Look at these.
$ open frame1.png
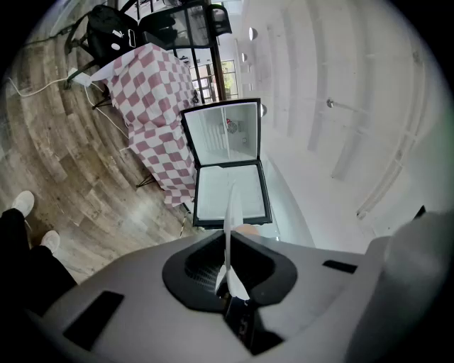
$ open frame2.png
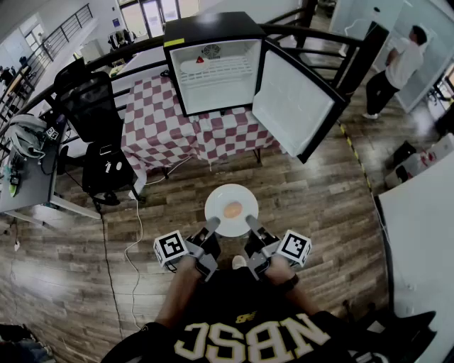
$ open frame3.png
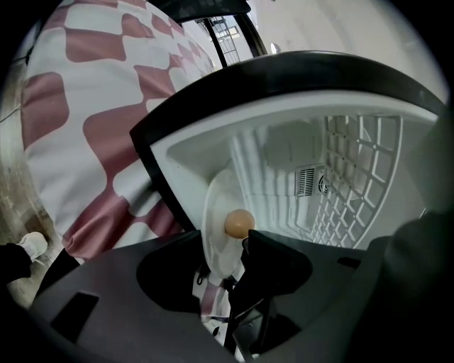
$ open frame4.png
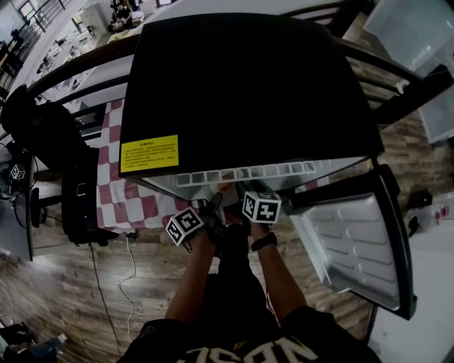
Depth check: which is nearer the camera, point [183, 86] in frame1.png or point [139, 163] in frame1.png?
point [183, 86] in frame1.png
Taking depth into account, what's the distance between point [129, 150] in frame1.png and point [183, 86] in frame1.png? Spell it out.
eighty-one centimetres
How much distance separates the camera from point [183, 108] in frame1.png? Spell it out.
sixty centimetres
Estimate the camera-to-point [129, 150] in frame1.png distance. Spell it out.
eighty-four centimetres
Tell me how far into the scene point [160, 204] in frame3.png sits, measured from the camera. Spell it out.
eleven centimetres
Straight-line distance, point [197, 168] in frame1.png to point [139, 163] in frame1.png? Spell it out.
eighty-two centimetres
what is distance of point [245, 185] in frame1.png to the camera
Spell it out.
sixty-five centimetres
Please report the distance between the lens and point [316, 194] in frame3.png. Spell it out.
twenty-five centimetres
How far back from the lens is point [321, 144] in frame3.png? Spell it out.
nineteen centimetres
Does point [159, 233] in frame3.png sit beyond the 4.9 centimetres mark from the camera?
yes
